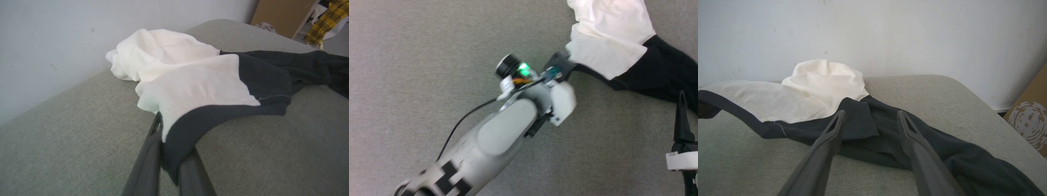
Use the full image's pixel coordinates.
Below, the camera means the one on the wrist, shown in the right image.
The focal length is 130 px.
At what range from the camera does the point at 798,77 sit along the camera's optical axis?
0.858 ft

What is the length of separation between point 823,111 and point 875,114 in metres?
0.09

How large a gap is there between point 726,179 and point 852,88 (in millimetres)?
226

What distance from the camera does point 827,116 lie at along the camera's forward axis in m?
0.23

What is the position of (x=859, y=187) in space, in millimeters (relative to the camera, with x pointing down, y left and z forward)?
(110, 14, 166)

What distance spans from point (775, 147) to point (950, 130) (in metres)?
0.29

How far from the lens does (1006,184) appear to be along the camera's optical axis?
158 millimetres

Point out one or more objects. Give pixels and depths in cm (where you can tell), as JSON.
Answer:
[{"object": "black sleeve", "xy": [888, 144], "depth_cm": 19.7}, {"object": "cardboard box", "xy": [1030, 122]}]

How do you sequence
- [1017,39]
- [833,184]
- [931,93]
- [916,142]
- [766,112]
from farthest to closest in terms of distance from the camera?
[1017,39], [931,93], [766,112], [833,184], [916,142]

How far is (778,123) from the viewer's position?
0.19m

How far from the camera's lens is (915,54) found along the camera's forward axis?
492 mm

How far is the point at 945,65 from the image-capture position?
526mm

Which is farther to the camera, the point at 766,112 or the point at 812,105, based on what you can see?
the point at 812,105

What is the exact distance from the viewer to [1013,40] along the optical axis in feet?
1.56

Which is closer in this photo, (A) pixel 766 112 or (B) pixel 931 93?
(A) pixel 766 112

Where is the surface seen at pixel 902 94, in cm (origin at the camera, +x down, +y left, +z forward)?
(-0.8, -7.6, 32.3)

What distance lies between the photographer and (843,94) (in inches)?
10.35

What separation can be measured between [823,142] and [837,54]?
0.45m
